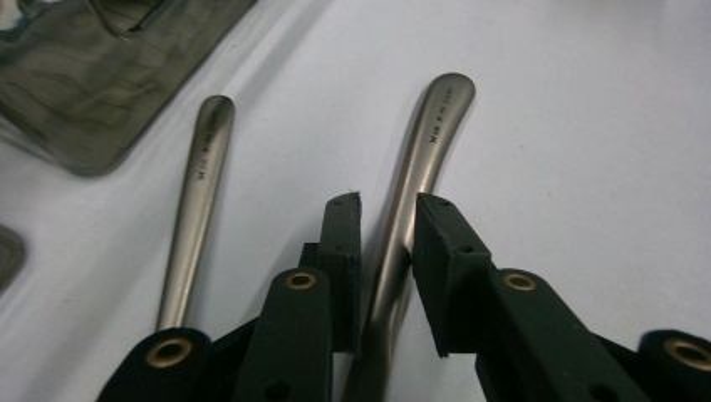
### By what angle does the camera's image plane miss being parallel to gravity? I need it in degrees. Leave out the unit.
64

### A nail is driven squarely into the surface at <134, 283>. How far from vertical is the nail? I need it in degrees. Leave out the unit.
0

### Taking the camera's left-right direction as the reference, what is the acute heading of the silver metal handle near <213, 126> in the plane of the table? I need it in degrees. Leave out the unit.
90

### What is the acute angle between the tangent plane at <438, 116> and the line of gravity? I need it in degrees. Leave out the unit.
89

